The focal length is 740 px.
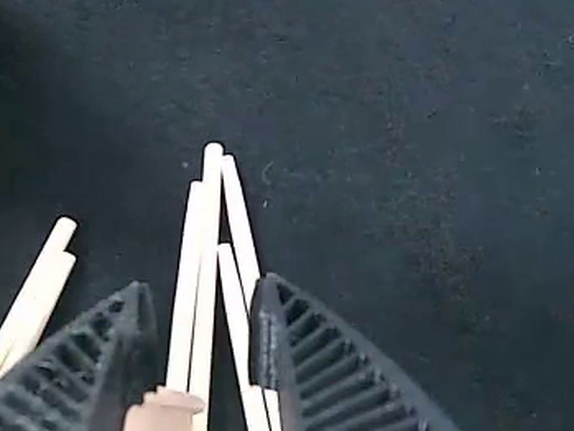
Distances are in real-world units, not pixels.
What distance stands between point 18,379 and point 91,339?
0.59 inches

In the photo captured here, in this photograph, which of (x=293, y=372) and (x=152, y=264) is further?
(x=152, y=264)

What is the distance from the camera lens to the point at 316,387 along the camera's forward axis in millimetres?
108

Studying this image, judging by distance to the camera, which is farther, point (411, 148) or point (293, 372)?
point (411, 148)

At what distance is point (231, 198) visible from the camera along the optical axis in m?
0.23

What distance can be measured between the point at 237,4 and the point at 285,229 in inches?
3.33

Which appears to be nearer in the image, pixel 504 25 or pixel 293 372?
pixel 293 372

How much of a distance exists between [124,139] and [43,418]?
147mm

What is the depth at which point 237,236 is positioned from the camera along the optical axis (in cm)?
22.0

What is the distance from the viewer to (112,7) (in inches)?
10.03

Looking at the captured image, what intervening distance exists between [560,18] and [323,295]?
12.2 cm

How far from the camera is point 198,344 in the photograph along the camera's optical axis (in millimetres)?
206

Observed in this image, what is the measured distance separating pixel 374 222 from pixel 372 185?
0.01 metres

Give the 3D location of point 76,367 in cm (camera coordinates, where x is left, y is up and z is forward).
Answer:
(3.2, -2.3, 11.1)

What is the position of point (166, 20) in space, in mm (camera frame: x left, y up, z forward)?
(41, 67, 252)

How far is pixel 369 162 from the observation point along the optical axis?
23.2 cm

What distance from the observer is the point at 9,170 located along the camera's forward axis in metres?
0.23

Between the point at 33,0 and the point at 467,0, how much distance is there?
0.488ft

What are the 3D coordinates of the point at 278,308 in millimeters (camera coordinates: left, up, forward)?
(1, -16, 129)

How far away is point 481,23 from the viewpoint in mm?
252

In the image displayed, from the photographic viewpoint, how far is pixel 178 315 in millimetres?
209
